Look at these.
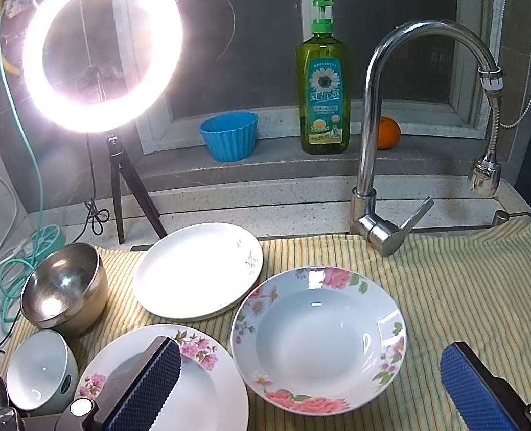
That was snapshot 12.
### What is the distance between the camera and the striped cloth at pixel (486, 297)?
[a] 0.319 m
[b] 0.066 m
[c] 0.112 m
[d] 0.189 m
a

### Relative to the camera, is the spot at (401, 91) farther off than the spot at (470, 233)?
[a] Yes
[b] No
a

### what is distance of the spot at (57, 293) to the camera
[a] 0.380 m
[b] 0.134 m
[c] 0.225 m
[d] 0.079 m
a

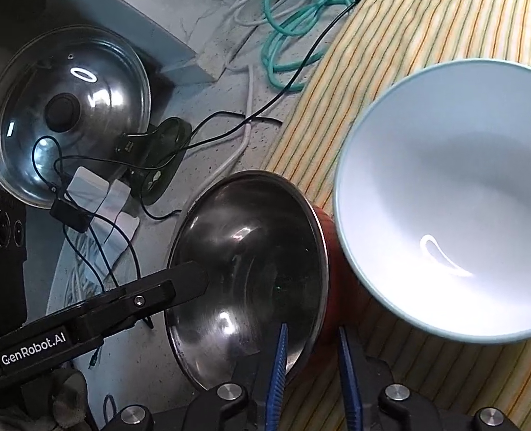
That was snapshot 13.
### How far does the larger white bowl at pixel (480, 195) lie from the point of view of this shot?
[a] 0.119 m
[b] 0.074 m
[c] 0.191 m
a

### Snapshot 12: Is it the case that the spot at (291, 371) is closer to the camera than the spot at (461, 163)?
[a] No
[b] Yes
b

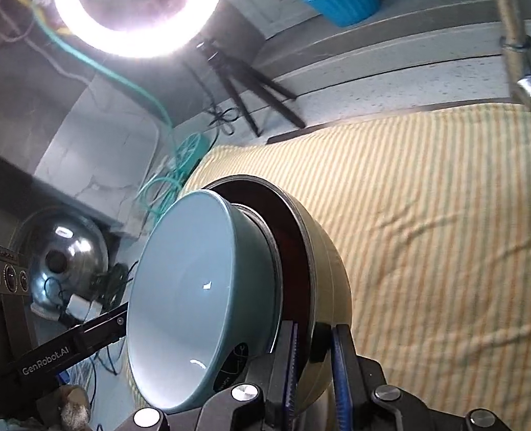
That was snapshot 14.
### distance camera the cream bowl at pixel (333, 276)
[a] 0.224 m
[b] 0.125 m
b

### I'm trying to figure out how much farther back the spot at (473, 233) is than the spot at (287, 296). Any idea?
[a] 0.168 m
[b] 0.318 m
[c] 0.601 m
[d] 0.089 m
d

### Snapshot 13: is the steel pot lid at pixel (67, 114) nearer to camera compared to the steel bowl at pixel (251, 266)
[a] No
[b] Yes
a

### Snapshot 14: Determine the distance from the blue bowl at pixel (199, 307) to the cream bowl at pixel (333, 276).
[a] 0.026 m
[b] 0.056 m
b

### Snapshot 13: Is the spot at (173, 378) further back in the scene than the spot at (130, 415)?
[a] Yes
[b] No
a

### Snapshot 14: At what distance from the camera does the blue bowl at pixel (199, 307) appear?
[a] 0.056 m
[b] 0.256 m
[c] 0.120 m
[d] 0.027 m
c

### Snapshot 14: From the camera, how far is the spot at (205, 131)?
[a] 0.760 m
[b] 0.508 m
a

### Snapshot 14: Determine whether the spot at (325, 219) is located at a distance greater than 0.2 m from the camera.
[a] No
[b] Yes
b

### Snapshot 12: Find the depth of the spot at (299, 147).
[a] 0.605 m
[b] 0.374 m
a

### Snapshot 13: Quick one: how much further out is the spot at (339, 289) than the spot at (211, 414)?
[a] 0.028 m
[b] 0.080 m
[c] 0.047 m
c

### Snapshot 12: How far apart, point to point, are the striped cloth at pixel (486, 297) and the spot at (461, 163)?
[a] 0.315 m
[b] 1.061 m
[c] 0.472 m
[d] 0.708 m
a

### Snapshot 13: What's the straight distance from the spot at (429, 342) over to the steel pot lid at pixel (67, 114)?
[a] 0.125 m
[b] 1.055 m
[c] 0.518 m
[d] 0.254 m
c

